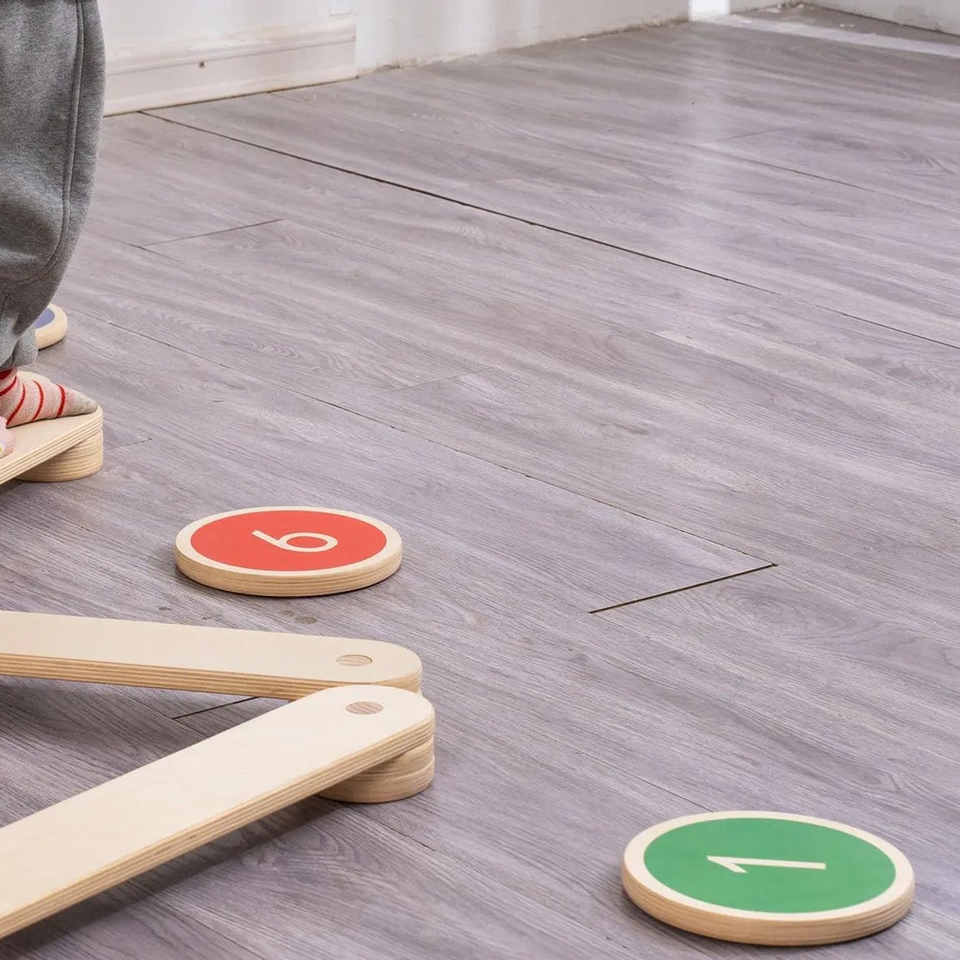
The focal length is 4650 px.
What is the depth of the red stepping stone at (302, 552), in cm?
255.7
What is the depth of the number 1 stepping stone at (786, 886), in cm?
220.1
